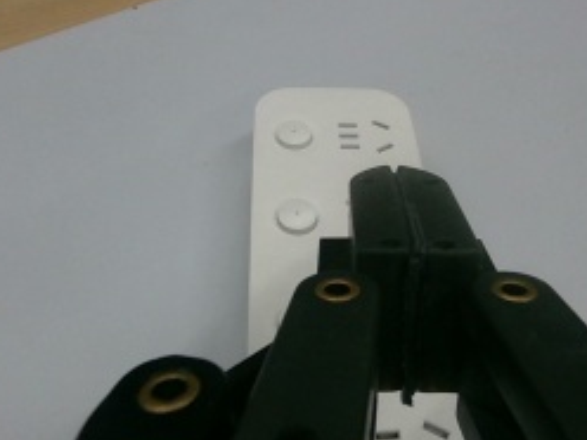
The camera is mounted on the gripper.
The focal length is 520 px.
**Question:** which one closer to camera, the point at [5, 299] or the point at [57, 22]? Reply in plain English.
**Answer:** The point at [5, 299], I think.

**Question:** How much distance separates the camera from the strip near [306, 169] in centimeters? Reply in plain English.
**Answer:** Approximately 20.2 cm.

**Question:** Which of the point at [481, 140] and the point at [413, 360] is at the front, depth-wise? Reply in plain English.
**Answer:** Going with the point at [413, 360].

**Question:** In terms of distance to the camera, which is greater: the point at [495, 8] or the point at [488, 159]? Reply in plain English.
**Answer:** The point at [495, 8] is further away.

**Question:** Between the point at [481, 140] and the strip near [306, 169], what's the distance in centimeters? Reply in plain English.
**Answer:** It's about 10.9 cm.

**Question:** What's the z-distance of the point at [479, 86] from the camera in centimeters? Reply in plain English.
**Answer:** The camera is 28.4 cm from the point at [479, 86].

